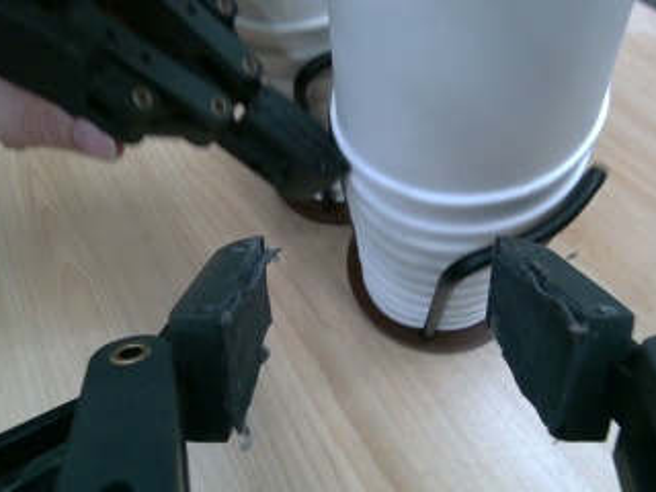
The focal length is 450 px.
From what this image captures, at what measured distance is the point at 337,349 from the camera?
25.9 cm

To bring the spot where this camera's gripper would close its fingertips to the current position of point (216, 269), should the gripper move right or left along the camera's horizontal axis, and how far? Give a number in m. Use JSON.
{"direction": "left", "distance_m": 0.034}

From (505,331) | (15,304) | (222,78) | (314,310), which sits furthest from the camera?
(15,304)

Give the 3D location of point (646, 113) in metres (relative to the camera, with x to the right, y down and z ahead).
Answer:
(0.218, -0.090, 0.294)

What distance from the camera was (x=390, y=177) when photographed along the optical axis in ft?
0.455

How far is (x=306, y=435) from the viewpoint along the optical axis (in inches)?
9.49

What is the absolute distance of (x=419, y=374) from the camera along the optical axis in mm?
245

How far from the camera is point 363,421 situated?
240 mm

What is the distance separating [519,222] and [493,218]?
1.0 cm

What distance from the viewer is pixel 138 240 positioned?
0.316m

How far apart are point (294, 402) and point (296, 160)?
0.154 meters

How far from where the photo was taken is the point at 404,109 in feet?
0.382

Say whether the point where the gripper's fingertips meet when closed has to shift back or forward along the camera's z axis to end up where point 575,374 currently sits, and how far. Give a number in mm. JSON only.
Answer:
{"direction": "back", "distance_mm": 43}

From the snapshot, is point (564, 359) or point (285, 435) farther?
point (285, 435)

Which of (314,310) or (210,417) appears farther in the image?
(314,310)

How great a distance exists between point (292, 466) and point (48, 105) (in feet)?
0.650

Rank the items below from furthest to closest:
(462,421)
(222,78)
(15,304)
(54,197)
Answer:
(54,197) → (15,304) → (462,421) → (222,78)

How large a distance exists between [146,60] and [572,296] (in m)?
0.126

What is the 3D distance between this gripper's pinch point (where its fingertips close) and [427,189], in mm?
37

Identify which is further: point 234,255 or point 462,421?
point 462,421

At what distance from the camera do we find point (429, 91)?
10.9cm

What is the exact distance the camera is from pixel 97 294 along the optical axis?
302mm

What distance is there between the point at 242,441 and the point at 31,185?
10.49 inches

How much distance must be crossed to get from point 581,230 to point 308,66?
0.192 metres

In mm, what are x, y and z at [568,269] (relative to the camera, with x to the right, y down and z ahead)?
(45, 4, 82)

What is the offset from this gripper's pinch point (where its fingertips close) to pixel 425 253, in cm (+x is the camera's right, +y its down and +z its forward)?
(2.2, -0.4, 4.6)

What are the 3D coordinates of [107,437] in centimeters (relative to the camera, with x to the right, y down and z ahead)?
(-2.6, 2.3, 5.3)
